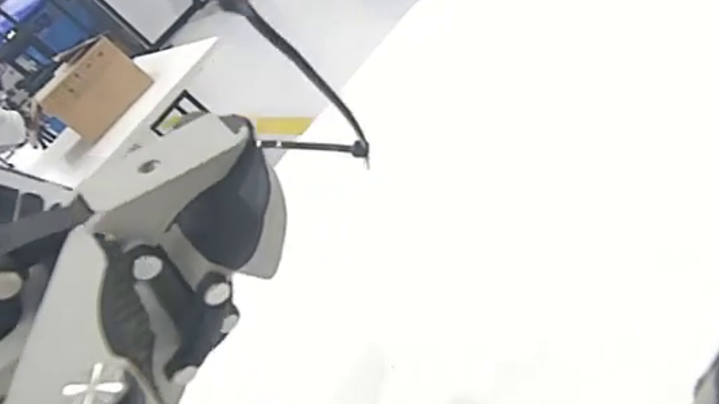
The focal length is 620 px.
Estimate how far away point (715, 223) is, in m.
0.289
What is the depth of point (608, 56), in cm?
42.5
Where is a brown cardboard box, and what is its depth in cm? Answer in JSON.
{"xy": [96, 85], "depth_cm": 155.9}
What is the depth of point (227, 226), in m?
0.180
